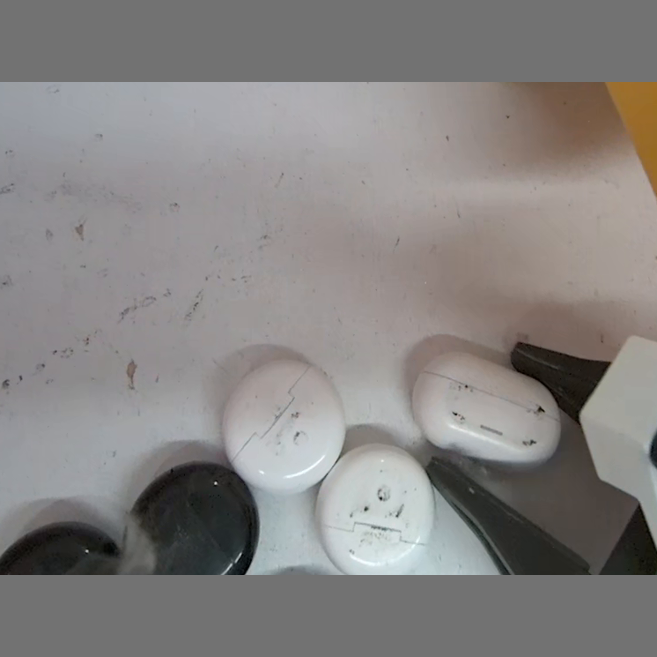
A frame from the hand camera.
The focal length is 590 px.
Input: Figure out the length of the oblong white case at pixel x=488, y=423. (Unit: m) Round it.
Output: ~0.07m
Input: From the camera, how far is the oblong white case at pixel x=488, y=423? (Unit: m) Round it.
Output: ~0.25m
